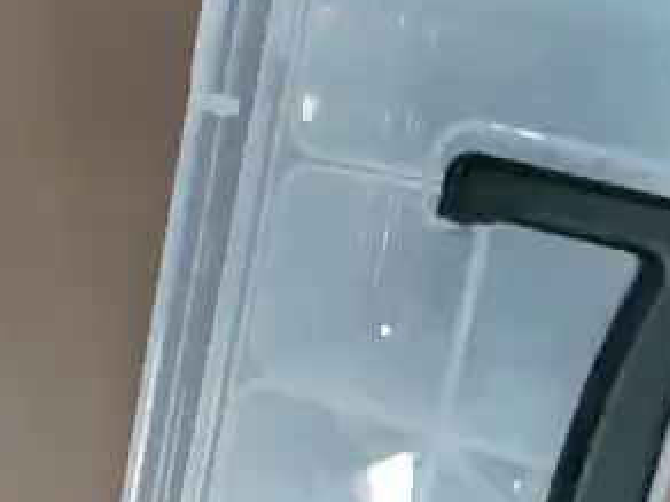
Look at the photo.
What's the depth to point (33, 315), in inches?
14.2 in.
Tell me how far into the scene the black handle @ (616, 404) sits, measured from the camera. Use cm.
18.4 cm or so.
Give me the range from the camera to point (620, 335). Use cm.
18.5 cm, roughly.
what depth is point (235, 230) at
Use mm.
Somewhere near 248 mm.
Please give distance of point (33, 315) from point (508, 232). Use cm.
Best guess: 21.5 cm.
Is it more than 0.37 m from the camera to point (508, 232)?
No
